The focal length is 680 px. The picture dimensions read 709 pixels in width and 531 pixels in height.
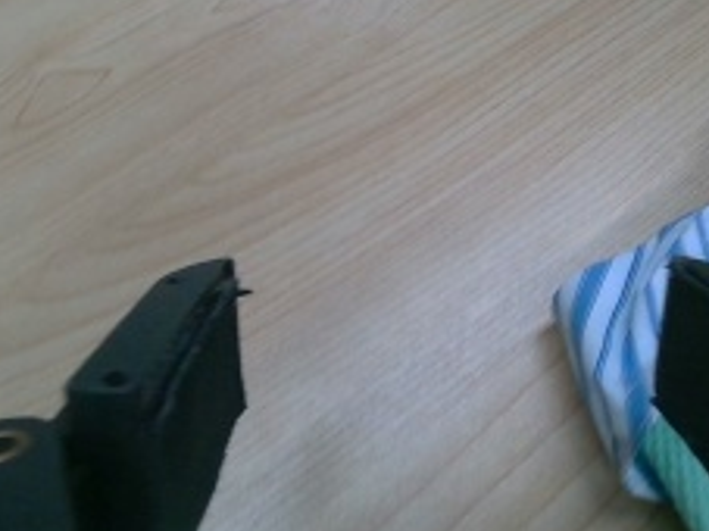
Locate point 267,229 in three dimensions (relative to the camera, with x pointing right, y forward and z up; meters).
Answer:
(-0.023, 0.184, 0.010)

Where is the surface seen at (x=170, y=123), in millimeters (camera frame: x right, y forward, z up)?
(-53, 199, 41)

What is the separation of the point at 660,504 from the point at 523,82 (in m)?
0.121

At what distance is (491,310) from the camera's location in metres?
0.172

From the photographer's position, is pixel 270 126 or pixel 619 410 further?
pixel 270 126

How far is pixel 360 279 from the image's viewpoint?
0.580 feet

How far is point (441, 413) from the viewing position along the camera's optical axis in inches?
6.36

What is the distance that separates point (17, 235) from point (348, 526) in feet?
0.383

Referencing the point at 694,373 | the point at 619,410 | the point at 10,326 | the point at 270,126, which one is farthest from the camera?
the point at 270,126

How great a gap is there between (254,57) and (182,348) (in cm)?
14.8

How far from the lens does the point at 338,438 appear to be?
160 millimetres

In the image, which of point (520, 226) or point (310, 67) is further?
point (310, 67)

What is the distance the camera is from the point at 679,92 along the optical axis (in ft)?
0.645

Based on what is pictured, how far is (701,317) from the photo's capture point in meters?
0.088

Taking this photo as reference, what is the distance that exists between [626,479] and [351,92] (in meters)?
0.128

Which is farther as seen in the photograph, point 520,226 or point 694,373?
point 520,226

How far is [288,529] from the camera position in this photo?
0.153 metres

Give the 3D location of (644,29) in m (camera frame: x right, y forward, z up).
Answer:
(0.090, 0.206, 0.073)

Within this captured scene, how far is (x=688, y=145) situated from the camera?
189 millimetres

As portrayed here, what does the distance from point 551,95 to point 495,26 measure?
30 millimetres

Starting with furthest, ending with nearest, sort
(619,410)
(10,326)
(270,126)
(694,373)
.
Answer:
1. (270,126)
2. (10,326)
3. (619,410)
4. (694,373)

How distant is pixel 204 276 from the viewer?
0.094 metres

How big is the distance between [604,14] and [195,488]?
0.193 metres
